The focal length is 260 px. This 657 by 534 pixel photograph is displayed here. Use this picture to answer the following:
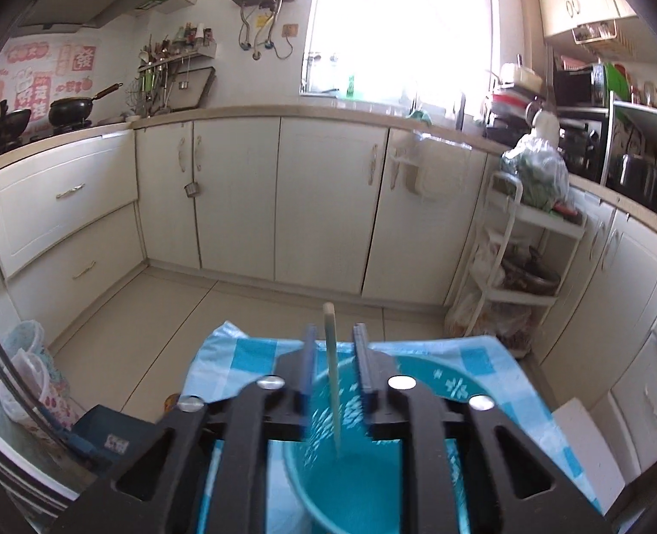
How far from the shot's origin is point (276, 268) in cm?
108.9

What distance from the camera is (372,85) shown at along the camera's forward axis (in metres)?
1.171

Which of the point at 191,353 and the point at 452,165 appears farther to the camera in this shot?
the point at 191,353

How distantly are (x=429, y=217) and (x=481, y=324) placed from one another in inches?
17.36

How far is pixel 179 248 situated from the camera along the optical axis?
110.3 cm

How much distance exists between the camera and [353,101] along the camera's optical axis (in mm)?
1205

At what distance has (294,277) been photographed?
1.099 m

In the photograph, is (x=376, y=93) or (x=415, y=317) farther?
(x=376, y=93)

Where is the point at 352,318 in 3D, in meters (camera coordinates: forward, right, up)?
(1.068, 0.099, -0.209)

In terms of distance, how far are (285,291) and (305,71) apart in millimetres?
1165

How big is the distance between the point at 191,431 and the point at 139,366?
0.946m

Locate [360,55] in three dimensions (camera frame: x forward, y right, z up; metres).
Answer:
(1.094, 0.171, 1.158)

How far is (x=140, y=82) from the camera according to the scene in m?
1.008

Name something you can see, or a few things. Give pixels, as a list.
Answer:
- blurred chopstick (332, 372)

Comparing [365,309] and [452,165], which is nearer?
[452,165]

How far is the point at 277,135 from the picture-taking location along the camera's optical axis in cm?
82.6

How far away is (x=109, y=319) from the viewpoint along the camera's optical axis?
2.748 ft

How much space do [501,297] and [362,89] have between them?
1218mm
